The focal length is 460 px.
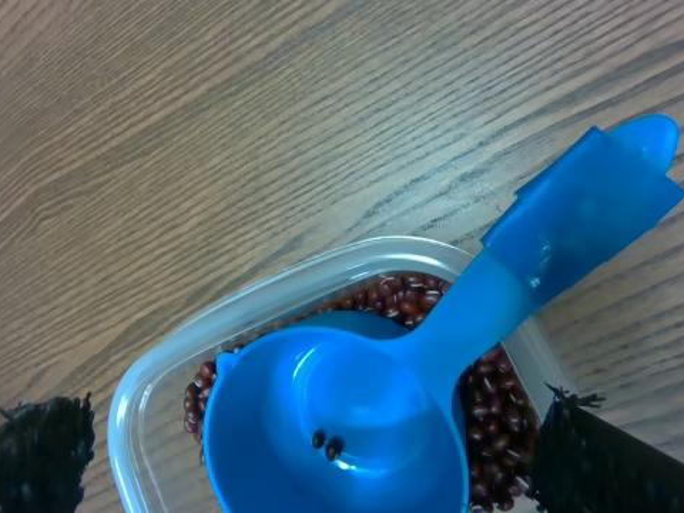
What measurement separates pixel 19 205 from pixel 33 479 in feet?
0.86

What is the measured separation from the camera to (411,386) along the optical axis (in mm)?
175

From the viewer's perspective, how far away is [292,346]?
16.6 centimetres

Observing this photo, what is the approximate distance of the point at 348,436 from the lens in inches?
7.25

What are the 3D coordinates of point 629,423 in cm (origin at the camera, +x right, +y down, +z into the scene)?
(11.3, 6.6, 18.6)

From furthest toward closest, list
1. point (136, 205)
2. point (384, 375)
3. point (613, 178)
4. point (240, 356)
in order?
point (136, 205) → point (384, 375) → point (240, 356) → point (613, 178)

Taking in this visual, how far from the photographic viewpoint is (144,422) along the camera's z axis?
0.18m

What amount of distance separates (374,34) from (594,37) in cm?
9.0

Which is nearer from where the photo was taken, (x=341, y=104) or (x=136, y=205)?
(x=341, y=104)

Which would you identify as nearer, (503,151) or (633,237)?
(633,237)

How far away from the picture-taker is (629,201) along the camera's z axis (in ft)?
0.37

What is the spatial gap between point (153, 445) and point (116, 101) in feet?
0.61

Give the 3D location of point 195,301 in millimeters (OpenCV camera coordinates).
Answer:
(-78, 24, 243)

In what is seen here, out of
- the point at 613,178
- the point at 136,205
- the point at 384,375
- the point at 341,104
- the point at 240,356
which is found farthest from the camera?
the point at 136,205

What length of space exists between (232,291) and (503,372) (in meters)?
0.14

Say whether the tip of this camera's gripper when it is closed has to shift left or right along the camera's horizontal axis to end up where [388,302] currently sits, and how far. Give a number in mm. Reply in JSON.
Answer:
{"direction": "right", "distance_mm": 22}

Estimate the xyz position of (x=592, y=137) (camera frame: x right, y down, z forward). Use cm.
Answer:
(6.0, -2.9, 11.4)

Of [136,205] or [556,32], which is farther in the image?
[136,205]

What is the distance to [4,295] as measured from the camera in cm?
28.5

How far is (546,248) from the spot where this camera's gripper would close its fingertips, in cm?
7.1

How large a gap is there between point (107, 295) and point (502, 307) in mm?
224

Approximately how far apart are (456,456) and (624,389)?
87 mm

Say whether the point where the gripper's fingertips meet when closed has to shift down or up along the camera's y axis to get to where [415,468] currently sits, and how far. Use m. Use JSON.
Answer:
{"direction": "down", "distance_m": 0.043}

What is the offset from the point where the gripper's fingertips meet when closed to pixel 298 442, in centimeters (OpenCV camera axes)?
(-1.3, 3.9, 8.8)

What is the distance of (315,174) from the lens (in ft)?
0.72

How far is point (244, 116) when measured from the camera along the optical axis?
0.756 ft

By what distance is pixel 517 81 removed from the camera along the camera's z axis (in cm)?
19.3
